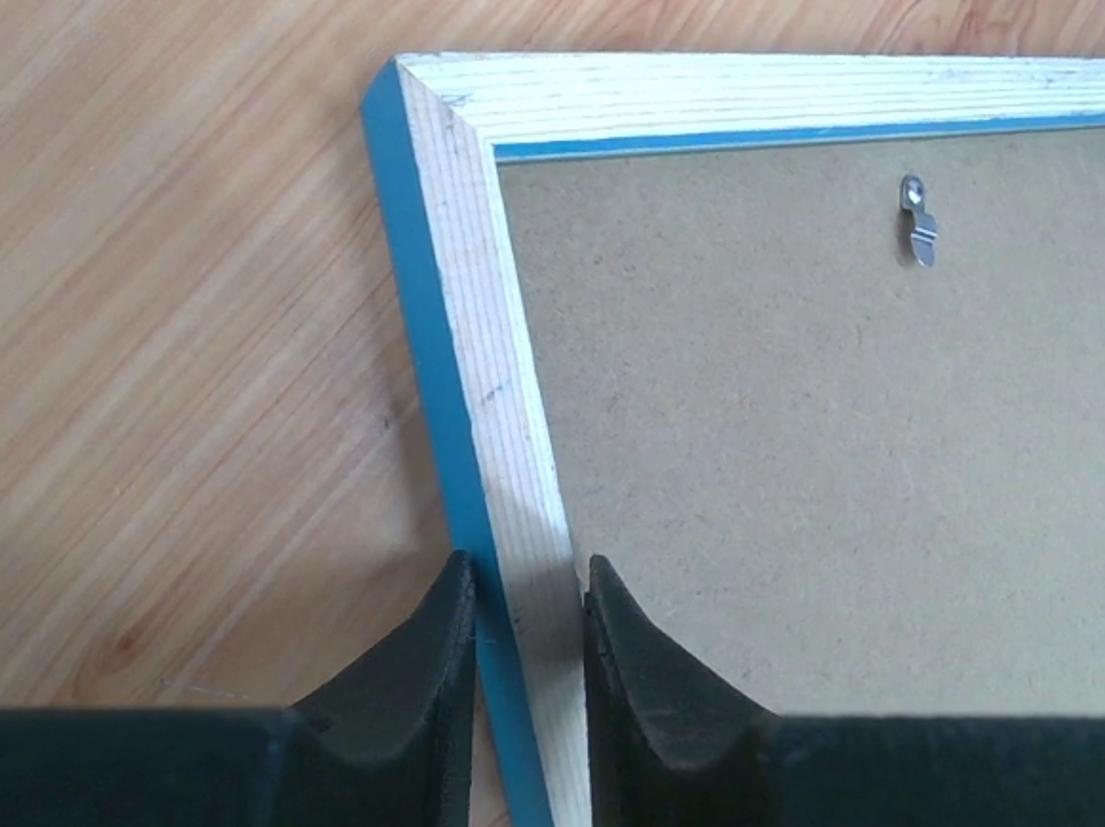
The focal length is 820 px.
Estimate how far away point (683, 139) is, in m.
0.161
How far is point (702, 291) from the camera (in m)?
0.170
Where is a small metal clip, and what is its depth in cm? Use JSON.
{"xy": [921, 238], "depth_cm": 20.0}
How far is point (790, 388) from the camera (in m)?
0.181
